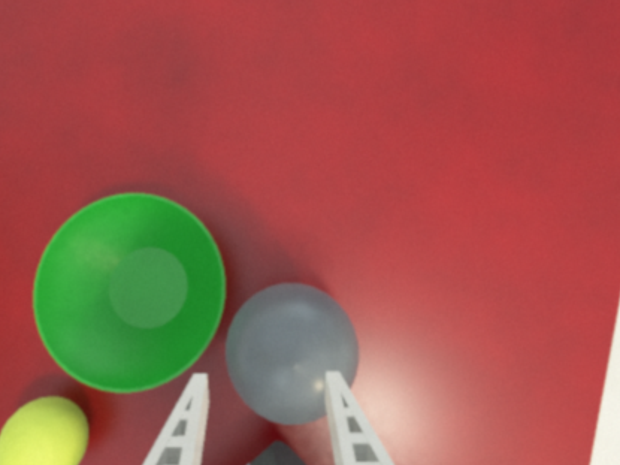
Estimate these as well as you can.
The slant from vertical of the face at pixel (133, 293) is 90 deg.
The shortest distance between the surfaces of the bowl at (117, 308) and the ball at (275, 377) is 0.6 cm.
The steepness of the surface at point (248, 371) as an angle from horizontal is 38 deg.
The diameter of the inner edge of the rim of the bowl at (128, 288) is 9.9 cm.
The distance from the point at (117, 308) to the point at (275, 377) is 11.7 cm.
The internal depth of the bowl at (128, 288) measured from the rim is 3.2 cm.
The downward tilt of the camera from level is 84 deg.
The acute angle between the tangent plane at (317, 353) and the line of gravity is 69 deg.
